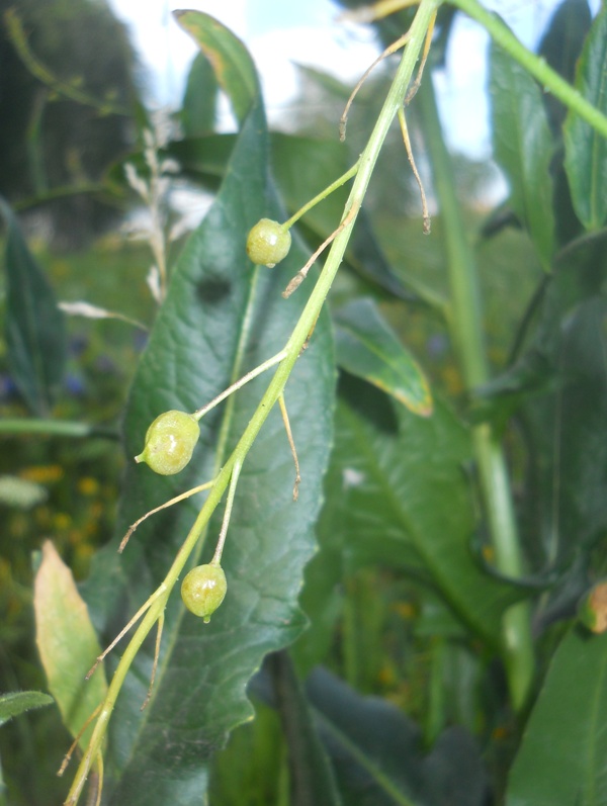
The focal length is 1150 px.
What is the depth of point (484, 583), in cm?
19.9
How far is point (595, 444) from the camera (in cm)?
19.3
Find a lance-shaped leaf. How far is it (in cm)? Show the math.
Pixel: (524, 148)
Edge pixels: (498, 47), (546, 267)
Size in the image = sqrt((546 - 498)^2 + (267 - 47)^2) = 225 px
Actual size ≈ 3.3 cm
Depth = focal length * actual size / size in the image = 1150 * 3.3 / 225 = 16.9 cm
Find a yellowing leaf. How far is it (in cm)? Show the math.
Pixel: (66, 643)
Edge pixels: (48, 540), (86, 742)
Size in the image = sqrt((86 - 48)^2 + (742 - 540)^2) = 206 px
Actual size ≈ 2.7 cm
Depth = focal length * actual size / size in the image = 1150 * 2.7 / 206 = 15.1 cm
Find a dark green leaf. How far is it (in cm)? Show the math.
Pixel: (259, 507)
Edge pixels: (173, 800), (259, 112)
Size in the image = sqrt((259 - 173)^2 + (800 - 112)^2) = 693 px
Actual size ≈ 9.2 cm
Depth = focal length * actual size / size in the image = 1150 * 9.2 / 693 = 15.3 cm
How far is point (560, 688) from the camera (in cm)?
16.1
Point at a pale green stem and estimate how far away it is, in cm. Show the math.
Pixel: (278, 376)
Edge pixels: (72, 801), (436, 0)
Size in the image = sqrt((436 - 72)^2 + (801 - 0)^2) = 880 px
Actual size ≈ 8.6 cm
Depth = focal length * actual size / size in the image = 1150 * 8.6 / 880 = 11.2 cm
